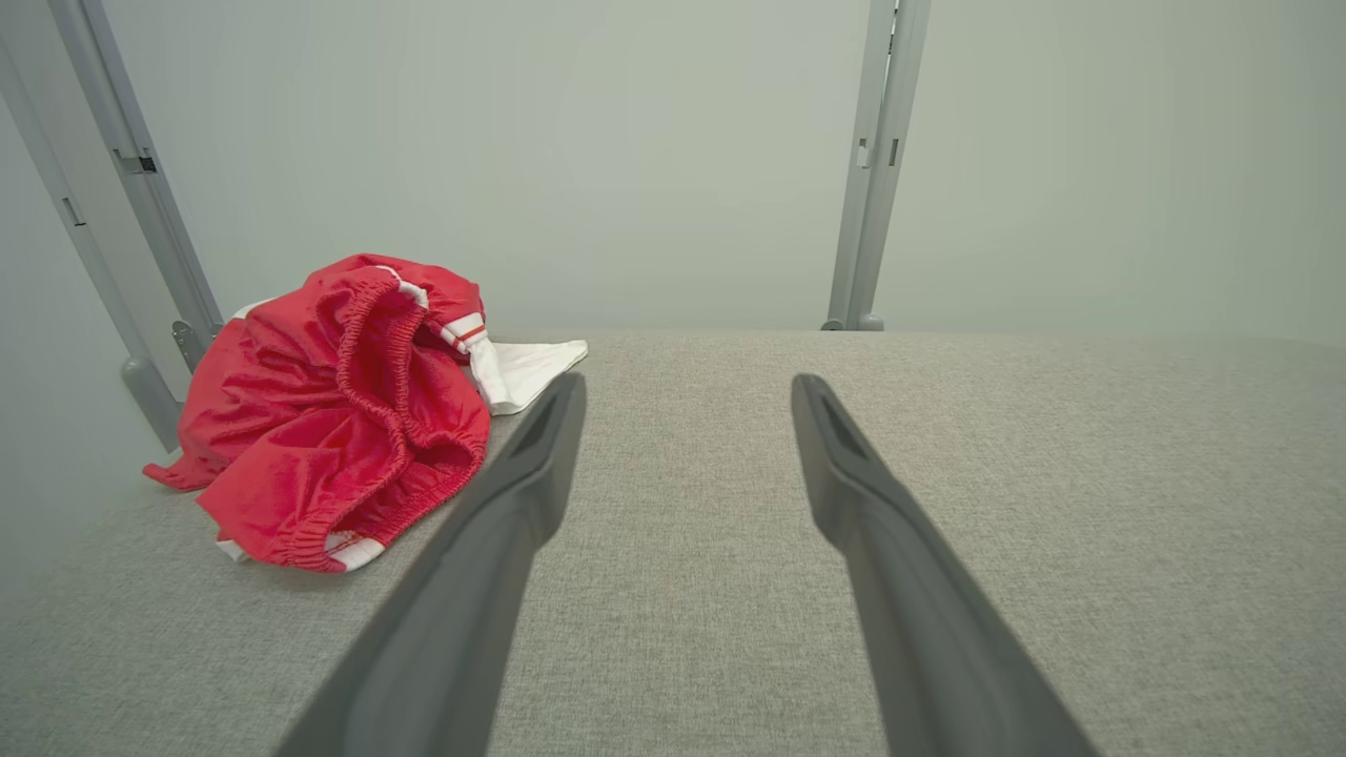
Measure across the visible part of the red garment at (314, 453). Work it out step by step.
Real span ≈ 18.8 cm
Edge pixels: (251, 555), (432, 266)
Span in the image = √((432 - 251)² + (555 - 266)²) = 341 px
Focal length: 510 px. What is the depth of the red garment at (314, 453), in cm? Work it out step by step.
Distance from the camera = focal length · real span / span in the image = 510 · 18.8 / 341 = 28.1 cm
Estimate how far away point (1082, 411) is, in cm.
34.2
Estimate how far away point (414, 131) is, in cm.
67.5
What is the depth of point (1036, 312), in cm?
80.0
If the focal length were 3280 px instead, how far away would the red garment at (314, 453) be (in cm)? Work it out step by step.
Distance from the camera = focal length · real span / span in the image = 3280 · 18.8 / 341 = 180.8 cm
